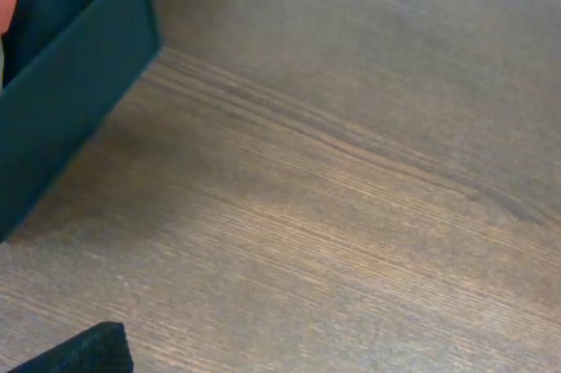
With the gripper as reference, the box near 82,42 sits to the left.
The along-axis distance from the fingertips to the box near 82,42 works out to 20.4 centimetres.
